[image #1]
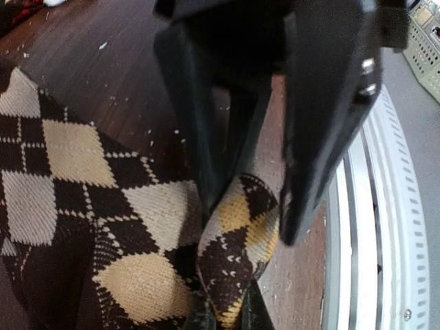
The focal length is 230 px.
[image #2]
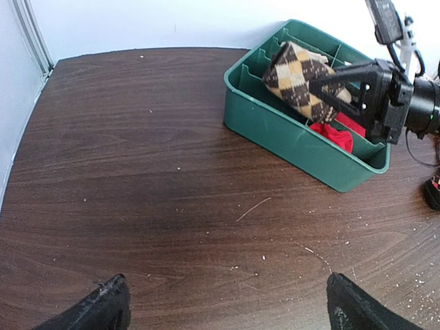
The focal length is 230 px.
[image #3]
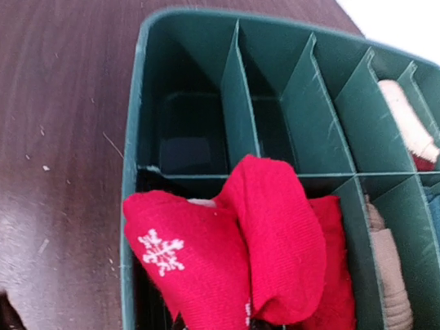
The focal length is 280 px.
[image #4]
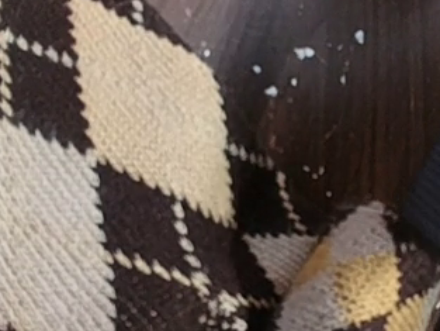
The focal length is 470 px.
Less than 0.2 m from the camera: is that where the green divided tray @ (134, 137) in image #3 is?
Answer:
Yes.
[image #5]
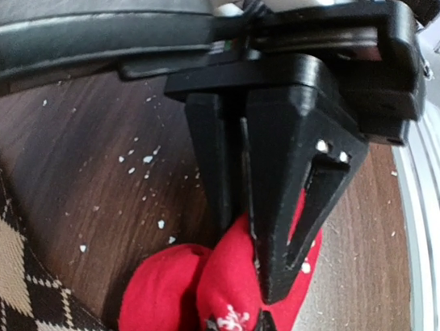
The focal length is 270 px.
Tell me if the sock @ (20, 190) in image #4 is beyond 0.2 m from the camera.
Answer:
No.
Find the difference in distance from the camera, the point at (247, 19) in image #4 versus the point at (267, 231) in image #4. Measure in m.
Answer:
0.029
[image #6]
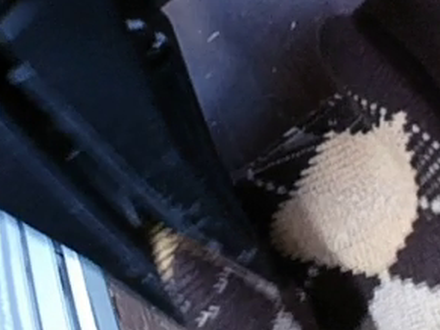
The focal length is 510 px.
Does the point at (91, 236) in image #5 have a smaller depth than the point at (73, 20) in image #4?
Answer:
No.
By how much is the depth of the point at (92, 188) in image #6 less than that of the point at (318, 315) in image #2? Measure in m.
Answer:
0.127
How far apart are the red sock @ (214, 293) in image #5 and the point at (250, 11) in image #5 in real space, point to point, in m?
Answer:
0.098
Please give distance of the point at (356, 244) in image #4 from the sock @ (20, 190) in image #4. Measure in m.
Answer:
0.060
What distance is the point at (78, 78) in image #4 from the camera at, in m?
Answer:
0.088
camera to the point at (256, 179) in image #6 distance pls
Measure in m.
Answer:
0.126
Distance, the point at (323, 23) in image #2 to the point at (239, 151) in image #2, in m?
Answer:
0.378
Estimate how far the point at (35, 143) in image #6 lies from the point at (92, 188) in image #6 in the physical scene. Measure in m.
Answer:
0.015
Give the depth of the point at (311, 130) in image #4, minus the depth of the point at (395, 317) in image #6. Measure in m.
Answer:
0.038
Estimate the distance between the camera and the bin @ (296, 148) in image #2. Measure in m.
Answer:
0.286
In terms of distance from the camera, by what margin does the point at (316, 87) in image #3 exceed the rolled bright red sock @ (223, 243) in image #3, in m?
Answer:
0.102
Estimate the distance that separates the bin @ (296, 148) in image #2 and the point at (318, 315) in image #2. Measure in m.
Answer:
0.212
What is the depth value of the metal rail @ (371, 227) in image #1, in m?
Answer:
0.149
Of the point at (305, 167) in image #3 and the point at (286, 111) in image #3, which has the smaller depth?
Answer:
point at (305, 167) in image #3
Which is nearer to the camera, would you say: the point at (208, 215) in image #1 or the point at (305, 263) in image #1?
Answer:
point at (208, 215) in image #1
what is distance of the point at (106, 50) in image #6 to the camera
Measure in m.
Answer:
0.086
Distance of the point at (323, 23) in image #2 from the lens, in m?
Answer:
0.416
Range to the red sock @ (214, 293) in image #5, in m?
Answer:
0.084
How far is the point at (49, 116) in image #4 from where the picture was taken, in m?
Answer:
0.084
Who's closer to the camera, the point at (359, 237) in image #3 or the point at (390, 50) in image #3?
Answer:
point at (359, 237) in image #3
